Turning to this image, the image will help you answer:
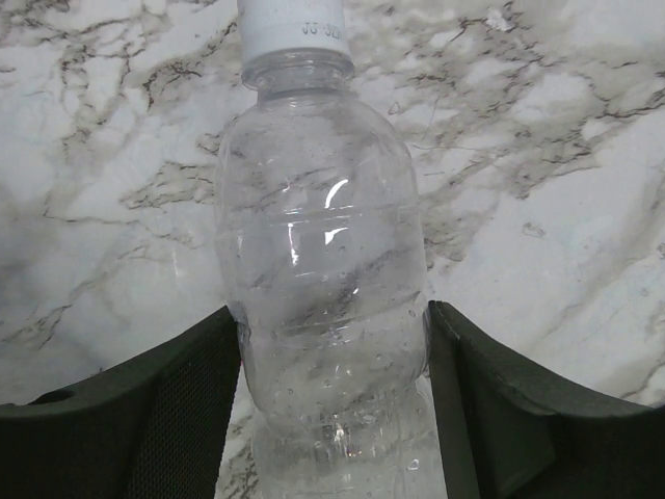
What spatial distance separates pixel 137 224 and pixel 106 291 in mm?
33

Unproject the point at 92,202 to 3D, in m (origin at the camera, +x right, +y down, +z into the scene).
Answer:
(-0.104, -0.020, 0.201)

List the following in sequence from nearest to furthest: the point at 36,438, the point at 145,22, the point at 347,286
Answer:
the point at 36,438
the point at 347,286
the point at 145,22

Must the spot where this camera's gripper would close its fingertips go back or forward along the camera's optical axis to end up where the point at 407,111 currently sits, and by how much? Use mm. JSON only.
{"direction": "forward", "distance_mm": 63}

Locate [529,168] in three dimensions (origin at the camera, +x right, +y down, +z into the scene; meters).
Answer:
(0.099, -0.041, 0.221)

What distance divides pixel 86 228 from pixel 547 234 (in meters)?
0.219

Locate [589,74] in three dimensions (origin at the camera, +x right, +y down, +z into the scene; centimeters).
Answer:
(13.0, -8.9, 22.0)

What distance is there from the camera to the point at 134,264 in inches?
8.08

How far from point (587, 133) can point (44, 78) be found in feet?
0.829

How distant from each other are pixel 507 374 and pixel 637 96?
8.45 inches

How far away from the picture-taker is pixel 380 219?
0.417 feet

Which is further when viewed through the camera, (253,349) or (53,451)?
(253,349)

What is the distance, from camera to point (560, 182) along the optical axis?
224 mm

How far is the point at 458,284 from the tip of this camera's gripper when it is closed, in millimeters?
97

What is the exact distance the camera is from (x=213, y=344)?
116 mm

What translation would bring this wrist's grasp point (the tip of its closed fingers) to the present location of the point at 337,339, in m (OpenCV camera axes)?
(0.000, 0.005, -0.021)

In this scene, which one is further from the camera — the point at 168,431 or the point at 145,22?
the point at 145,22

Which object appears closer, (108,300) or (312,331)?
(312,331)

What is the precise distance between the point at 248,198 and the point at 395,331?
57mm

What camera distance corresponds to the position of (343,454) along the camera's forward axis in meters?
0.134

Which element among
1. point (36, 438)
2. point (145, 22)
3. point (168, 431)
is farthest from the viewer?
point (145, 22)

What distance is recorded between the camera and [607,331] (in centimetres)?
23.6

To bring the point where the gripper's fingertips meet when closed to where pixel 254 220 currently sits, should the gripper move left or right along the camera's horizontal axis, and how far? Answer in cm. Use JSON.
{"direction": "left", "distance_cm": 2.3}

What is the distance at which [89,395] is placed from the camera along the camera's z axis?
7.6cm

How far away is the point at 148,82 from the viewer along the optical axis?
19.8cm

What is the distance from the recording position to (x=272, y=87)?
0.425 feet

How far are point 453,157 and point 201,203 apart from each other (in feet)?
0.396
